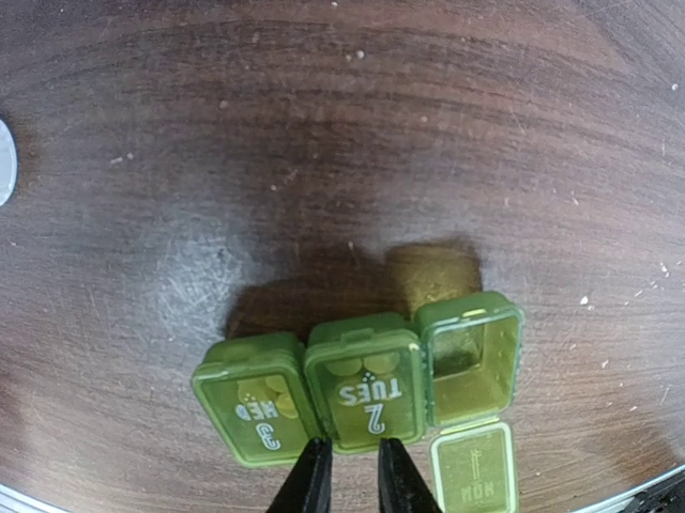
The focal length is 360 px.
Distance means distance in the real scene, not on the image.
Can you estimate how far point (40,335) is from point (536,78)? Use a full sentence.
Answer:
distance from point (536,78) to point (40,335) is roughly 18.4 cm
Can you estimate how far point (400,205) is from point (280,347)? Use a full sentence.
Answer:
distance from point (280,347) to point (400,205) is roughly 4.8 cm
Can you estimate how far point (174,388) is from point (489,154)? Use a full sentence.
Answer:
distance from point (489,154) to point (174,388) is roughly 12.4 cm
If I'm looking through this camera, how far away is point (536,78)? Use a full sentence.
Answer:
The distance between the lens and point (536,78) is 8.2 cm.
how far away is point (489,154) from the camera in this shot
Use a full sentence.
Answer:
Point (489,154) is at a depth of 9.0 cm.
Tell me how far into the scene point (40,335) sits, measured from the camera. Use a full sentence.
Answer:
The depth of point (40,335) is 9.7 cm.
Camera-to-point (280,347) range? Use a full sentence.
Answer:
The distance between the lens and point (280,347) is 8.7 cm.
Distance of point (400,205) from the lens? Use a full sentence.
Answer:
As far as I can tell, point (400,205) is 9.4 cm from the camera.
